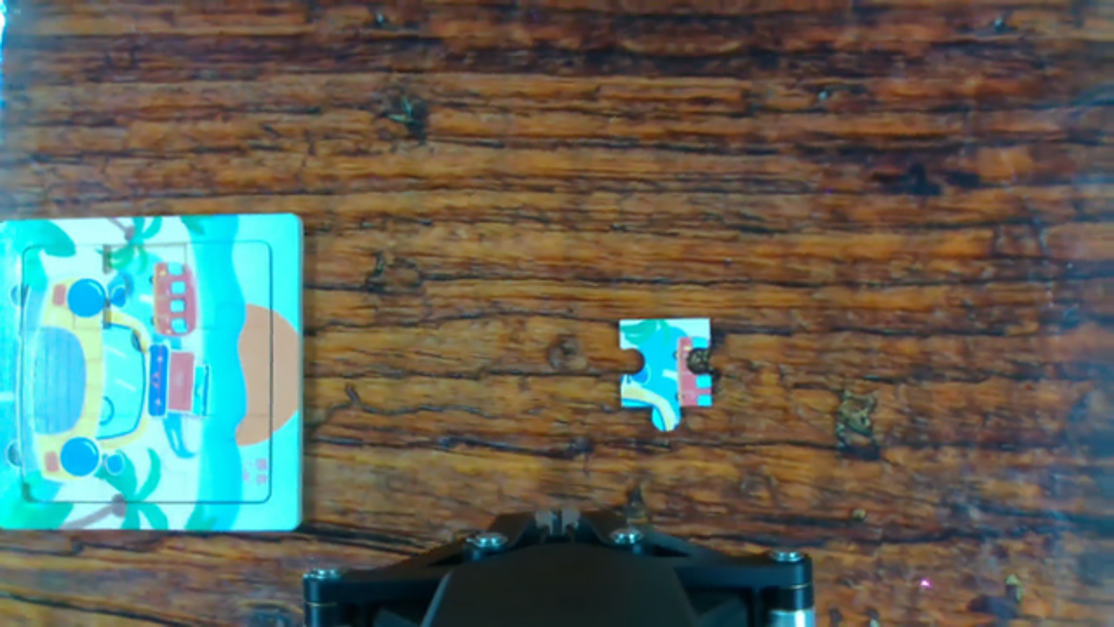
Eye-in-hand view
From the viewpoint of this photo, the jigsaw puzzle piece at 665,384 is 36.1 centimetres away.
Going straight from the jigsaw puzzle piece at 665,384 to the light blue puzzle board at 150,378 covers 24.3 centimetres.
